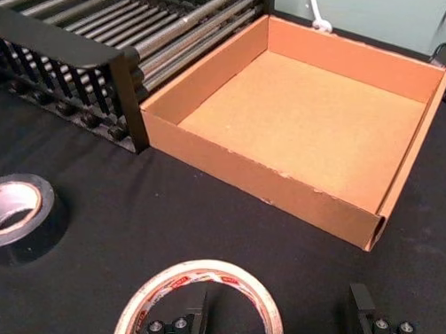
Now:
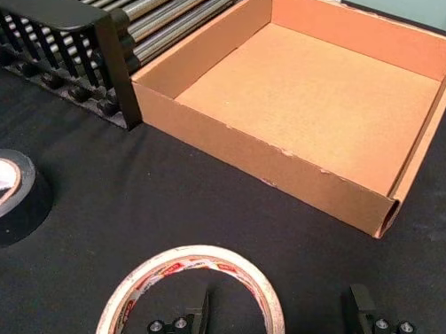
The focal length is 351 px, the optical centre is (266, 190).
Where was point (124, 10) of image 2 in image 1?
[135, 47]
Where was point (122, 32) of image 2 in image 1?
[133, 66]
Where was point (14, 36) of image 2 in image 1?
[30, 67]
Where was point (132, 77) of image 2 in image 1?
[141, 106]
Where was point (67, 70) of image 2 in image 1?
[80, 99]
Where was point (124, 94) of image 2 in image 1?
[133, 121]
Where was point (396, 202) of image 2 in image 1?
[382, 218]
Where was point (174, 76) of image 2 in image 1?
[178, 103]
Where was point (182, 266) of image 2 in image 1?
[189, 279]
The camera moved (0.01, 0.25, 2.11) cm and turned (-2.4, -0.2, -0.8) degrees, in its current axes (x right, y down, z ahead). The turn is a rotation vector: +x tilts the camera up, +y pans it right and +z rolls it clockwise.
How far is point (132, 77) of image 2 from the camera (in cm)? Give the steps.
Match in image 1: (141, 106)
Lens distortion: small
With the camera's turn undone = (141, 106) rotated by (2.4, 0.2, 0.8) degrees = (142, 89)
Shift in y = 89 - 77 = 12 px
Pixels from centre = 89 - 190 = -101 px
Depth = (focal length * move down - pixels from centre * move ahead) / shift = (351 * 0.25 - (-101) * 2.11) / 12 = (87.75 - (-213.11)) / 12 = 300.86 / 12 = 25.1 cm
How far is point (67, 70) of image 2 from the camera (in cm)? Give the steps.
Match in image 1: (80, 99)
Lens distortion: small
With the camera's turn undone = (80, 99) rotated by (2.4, 0.2, 0.8) degrees = (81, 81)
Shift in x = 81 - 67 = 14 px
Pixels from centre = 81 - 266 = -185 px
Depth = (focal length * move right - pixels from centre * move ahead) / shift = (351 * 0.01 - (-185) * 2.11) / 14 = (3.51 - (-390.35)) / 14 = 393.86 / 14 = 28.1 cm
